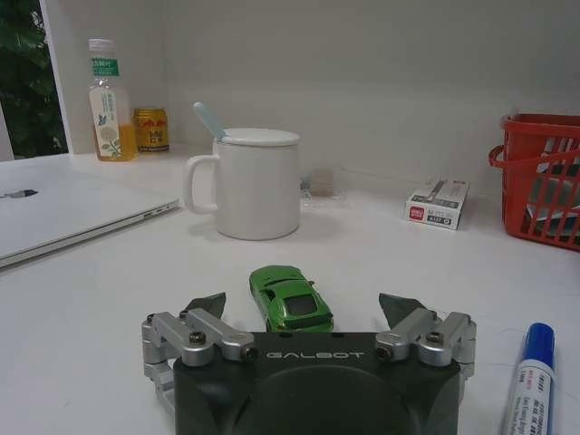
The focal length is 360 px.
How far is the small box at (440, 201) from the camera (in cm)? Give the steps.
Actual size ≈ 5.6 cm
Edges: (411, 195), (462, 206)
Size in the image = √((462 − 411)² + (206 − 195)²) = 52 px
Depth = focal length × actual size ÷ size in the image = 360 × 5.6 ÷ 52 = 38.8 cm
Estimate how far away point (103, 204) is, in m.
0.385
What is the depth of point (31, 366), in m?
0.186
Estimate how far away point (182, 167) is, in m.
0.614
